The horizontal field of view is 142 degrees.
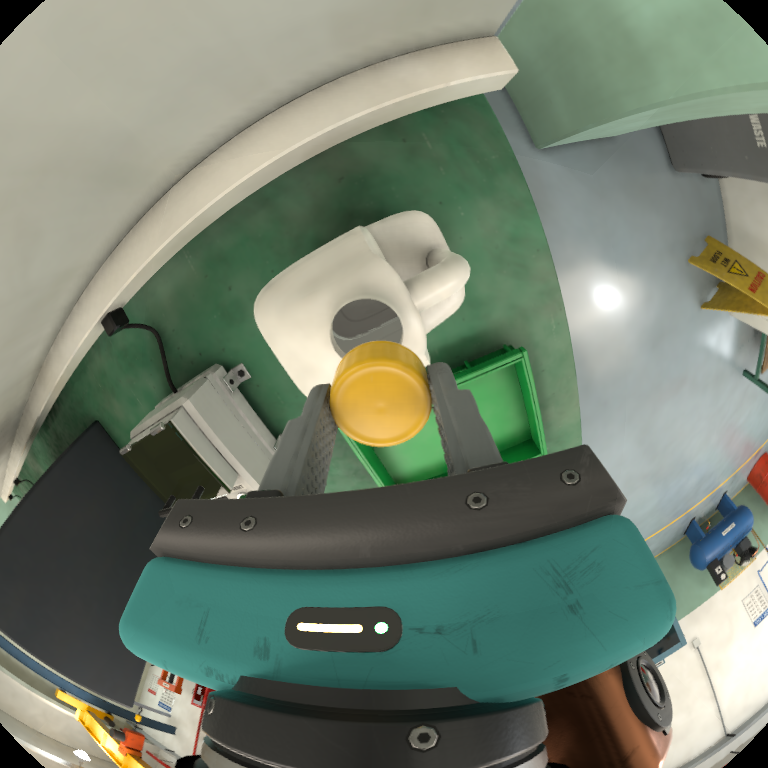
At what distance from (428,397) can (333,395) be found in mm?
42

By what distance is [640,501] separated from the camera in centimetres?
193.9

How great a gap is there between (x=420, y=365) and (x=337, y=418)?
45mm

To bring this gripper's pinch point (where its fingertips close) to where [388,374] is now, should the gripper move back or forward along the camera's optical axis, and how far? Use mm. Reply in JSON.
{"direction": "back", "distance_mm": 23}

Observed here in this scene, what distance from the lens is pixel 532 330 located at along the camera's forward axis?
43.4 centimetres

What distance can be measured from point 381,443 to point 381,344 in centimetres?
4.7

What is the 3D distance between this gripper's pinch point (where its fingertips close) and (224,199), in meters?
0.29

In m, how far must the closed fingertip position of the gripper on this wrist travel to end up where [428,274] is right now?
0.09

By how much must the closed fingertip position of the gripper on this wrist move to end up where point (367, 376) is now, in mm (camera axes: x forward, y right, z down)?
(-23, -6, -7)

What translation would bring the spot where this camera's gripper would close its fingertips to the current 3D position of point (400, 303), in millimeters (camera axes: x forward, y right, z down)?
(29, 11, -52)

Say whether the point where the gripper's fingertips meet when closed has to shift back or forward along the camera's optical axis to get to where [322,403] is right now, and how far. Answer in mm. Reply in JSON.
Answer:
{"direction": "back", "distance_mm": 20}

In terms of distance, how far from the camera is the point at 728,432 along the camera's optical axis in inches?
64.33

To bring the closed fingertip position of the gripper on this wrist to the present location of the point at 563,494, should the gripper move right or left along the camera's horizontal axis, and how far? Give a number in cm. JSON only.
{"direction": "right", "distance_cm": 3.6}

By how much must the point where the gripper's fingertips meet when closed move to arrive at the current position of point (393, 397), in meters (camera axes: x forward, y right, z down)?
(-0.018, 0.005, 0.002)

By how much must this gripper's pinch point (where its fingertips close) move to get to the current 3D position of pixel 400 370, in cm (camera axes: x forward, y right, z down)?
(-2.4, 0.8, -0.9)

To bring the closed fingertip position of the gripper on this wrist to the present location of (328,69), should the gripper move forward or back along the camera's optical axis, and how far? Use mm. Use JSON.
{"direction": "forward", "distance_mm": 22}

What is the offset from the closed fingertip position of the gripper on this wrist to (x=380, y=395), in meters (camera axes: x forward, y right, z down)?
(-0.018, 0.000, 0.001)

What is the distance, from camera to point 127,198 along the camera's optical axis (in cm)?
19.4

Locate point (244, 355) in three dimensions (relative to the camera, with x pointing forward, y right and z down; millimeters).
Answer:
(455, -222, -45)

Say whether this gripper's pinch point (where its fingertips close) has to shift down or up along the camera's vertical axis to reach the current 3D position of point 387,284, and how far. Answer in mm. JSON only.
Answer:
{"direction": "up", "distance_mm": 63}
